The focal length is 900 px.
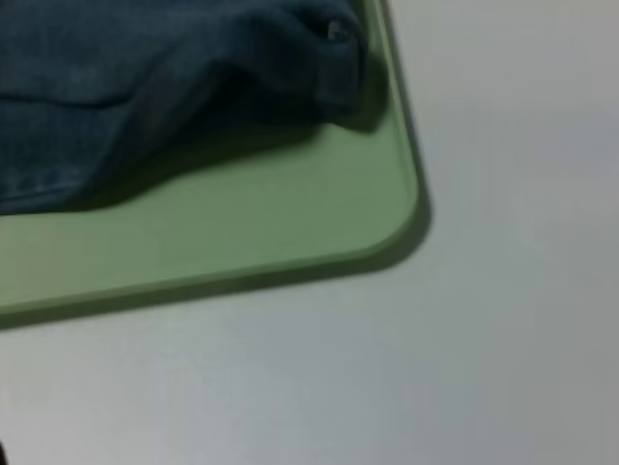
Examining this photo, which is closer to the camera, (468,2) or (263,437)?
(263,437)

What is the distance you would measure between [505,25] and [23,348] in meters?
0.278

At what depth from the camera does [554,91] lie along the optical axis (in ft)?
1.422

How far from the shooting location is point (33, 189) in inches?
16.91

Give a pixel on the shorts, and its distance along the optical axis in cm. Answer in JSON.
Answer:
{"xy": [92, 58], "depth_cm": 43.3}

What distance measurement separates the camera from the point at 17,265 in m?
0.414

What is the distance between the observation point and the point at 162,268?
404mm

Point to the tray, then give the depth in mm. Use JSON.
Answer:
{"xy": [166, 244], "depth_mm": 411}

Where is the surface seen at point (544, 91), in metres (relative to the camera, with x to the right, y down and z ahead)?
(0.113, -0.068, 0.434)

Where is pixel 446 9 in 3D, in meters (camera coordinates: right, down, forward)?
(0.071, -0.115, 0.470)

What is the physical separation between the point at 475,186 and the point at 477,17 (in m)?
0.105

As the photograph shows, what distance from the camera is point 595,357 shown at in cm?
35.9

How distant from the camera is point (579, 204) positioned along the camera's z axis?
39.8cm

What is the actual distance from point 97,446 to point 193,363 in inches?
1.97

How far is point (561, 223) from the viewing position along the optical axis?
394 millimetres

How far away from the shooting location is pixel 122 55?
42.9 cm

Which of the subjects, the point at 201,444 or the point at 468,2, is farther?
the point at 468,2

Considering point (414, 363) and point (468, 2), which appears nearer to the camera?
point (414, 363)

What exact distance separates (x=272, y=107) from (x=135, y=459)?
0.567ft
